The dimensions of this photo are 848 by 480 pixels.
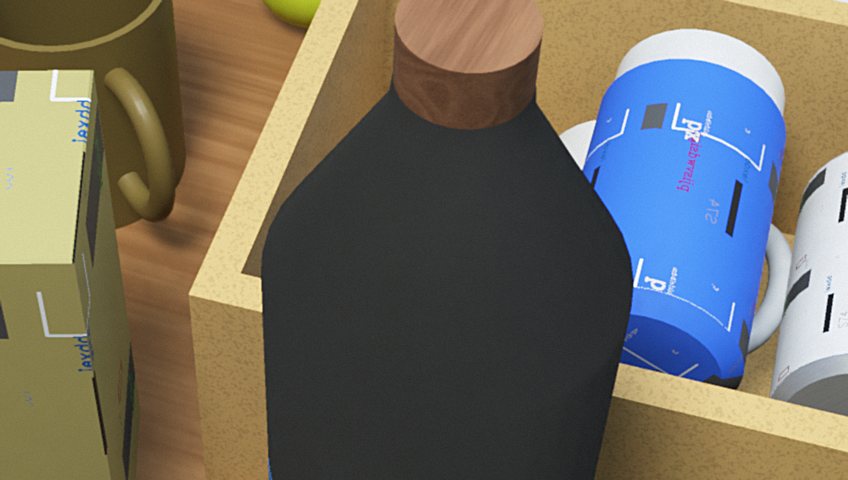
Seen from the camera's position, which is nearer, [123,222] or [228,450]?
[228,450]

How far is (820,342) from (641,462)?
0.243 ft

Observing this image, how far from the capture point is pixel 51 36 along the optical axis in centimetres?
73.7

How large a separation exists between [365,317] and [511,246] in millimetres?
36

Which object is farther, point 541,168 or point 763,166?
point 763,166

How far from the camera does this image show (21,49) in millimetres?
638

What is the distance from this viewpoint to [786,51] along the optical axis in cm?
65.7

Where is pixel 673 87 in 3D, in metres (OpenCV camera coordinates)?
(0.085, -0.052, 0.594)

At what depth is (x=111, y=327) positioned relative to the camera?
567 mm

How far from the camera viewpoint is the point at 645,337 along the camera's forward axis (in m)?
0.545

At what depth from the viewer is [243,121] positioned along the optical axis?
762 mm

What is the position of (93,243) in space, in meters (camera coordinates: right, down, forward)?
(-0.098, 0.001, 0.522)

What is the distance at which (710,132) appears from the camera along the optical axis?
0.580 metres

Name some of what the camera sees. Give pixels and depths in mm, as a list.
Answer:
- jar [691, 195]: 562 mm

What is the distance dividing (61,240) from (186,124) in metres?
0.282

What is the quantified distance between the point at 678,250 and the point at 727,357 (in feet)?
0.120

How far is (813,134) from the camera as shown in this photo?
68.5 centimetres

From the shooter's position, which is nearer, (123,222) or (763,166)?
(763,166)
